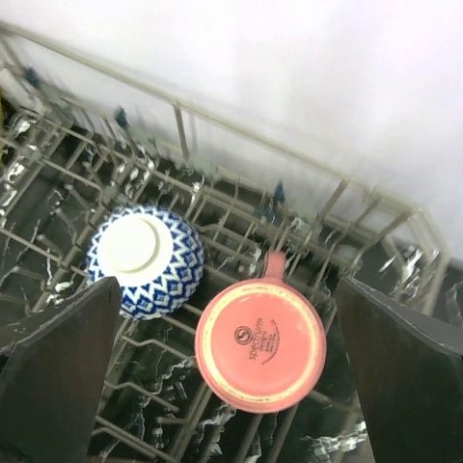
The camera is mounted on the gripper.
Input: If the photo were mistakenly rotated 180 degrees and then flipped top-to-bottom, which side of centre would the dish rack at 5,233 be on, right or left?
Output: right
Input: Suppose the image is mirrored across its horizontal midline. Is the blue patterned bowl at 146,246 then left or right of centre?
Output: left
